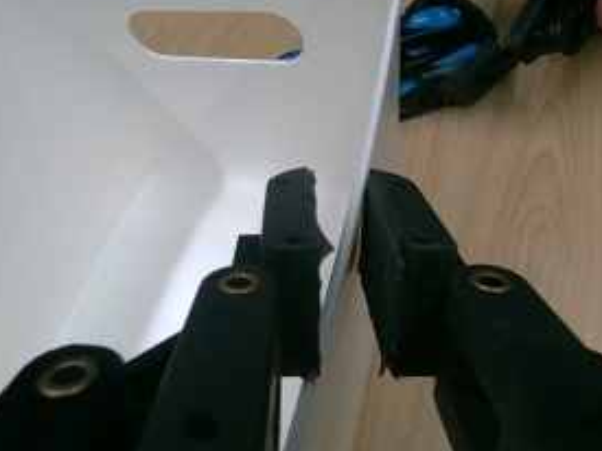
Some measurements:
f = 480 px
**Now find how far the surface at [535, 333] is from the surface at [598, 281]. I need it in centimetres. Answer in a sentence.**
The distance separating the surface at [598, 281] and the surface at [535, 333] is roughly 19.6 centimetres.

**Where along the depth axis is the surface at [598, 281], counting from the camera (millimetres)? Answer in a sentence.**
The camera sees the surface at [598, 281] at a depth of 224 millimetres.

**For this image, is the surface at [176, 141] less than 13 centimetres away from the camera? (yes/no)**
no

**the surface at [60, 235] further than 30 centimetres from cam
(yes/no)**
no

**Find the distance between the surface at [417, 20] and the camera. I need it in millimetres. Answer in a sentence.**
Seen from the camera, the surface at [417, 20] lies at a depth of 301 millimetres.

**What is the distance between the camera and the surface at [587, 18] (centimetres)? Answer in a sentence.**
The surface at [587, 18] is at a depth of 24.1 centimetres.

